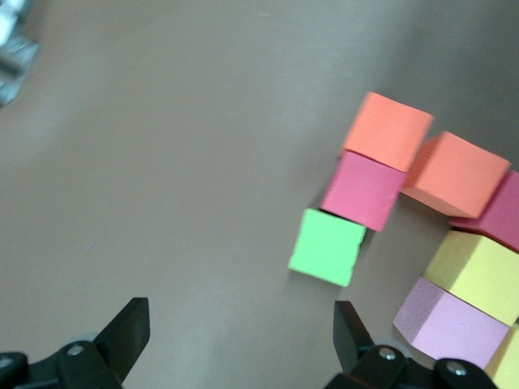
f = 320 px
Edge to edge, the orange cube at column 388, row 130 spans 6.5 cm.
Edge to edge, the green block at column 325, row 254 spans 5.8 cm.
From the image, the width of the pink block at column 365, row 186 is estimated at 6.1 cm.
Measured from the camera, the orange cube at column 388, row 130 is 29.9 cm away.
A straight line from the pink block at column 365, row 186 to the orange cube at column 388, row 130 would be 5.8 cm long.
